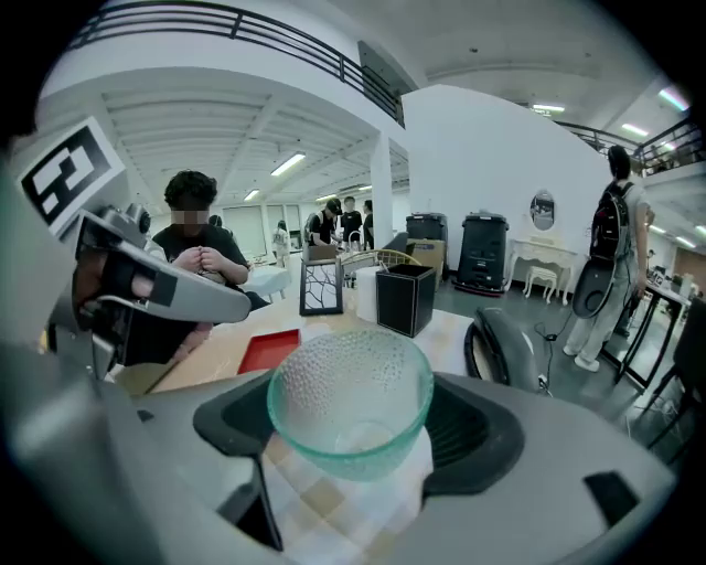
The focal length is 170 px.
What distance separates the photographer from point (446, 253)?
227.4cm

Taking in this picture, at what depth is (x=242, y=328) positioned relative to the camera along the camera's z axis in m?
0.360

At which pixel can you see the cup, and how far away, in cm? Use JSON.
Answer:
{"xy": [352, 386], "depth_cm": 9.7}

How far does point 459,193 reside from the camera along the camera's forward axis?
7.003 feet

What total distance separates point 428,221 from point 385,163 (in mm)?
1057

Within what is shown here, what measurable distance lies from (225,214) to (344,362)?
5.126 metres

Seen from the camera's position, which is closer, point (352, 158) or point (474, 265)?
point (474, 265)

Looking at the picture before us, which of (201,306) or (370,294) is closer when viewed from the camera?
(201,306)

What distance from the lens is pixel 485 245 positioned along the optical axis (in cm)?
173.1

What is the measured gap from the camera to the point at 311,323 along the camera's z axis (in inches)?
14.52

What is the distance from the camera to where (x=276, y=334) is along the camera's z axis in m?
0.310

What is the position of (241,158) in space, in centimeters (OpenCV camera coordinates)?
(-183.6, -210.2, 200.1)

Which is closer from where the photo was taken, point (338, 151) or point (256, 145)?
point (256, 145)

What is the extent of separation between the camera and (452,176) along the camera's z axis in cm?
211.4

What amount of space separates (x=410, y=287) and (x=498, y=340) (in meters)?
0.150

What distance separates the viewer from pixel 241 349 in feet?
0.936

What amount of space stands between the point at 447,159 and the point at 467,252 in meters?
1.594

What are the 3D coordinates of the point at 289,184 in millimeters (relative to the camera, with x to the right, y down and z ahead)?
(-1669, -2660, 3767)
